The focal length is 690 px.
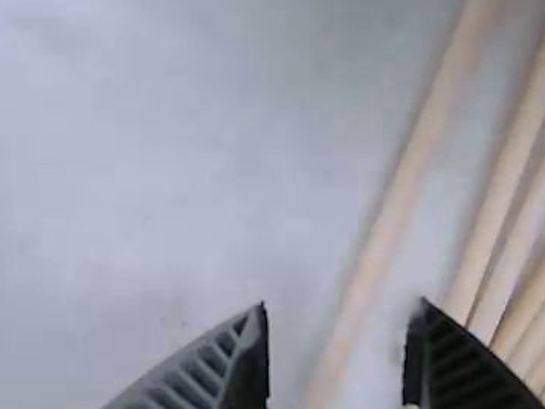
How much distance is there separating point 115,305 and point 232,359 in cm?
7.0

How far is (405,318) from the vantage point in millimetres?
163

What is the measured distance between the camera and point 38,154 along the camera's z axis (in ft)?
0.531

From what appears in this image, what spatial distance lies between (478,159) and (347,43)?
38mm

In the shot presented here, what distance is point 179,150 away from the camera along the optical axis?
157 millimetres

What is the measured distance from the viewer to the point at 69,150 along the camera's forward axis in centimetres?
16.0

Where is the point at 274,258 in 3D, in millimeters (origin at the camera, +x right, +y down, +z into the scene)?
(0, 13, 163)

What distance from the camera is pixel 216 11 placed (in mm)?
147

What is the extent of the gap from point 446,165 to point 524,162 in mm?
17

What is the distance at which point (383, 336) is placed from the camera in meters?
0.165

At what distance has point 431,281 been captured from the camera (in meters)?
0.159

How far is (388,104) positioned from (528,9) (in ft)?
0.111

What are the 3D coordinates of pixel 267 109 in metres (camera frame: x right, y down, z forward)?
(-0.001, -0.021, 0.152)

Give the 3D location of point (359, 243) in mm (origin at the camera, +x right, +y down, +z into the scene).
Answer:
(20, 9, 159)

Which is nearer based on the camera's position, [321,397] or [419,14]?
[419,14]

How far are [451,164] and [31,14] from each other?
0.096 metres

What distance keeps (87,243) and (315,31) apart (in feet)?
0.241

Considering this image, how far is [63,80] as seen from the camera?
0.156 meters

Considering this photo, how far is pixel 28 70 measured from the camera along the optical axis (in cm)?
15.6

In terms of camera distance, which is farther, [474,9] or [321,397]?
[321,397]
